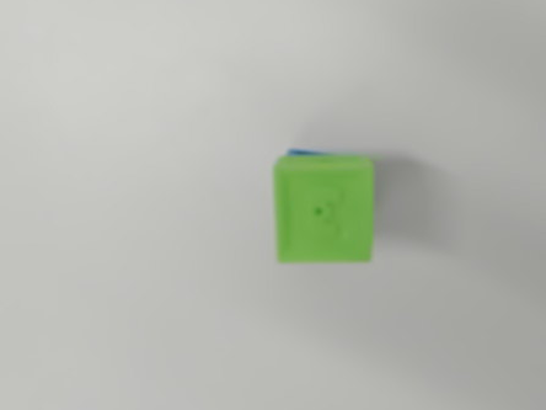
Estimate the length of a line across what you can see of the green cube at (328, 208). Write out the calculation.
Real size ≈ 5.4 cm
Edge pixels: (276, 208), (373, 208)
Apparent size = 373 - 276 = 97 px
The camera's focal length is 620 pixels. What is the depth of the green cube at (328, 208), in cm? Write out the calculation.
Depth = focal length * real size / apparent size = 620 * 5.4 / 97 = 34.5 cm
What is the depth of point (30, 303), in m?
0.474
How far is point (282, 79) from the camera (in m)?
0.428
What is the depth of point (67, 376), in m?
0.490
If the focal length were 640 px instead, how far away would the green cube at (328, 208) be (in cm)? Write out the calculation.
Depth = focal length * real size / apparent size = 640 * 5.4 / 97 = 35.6 cm
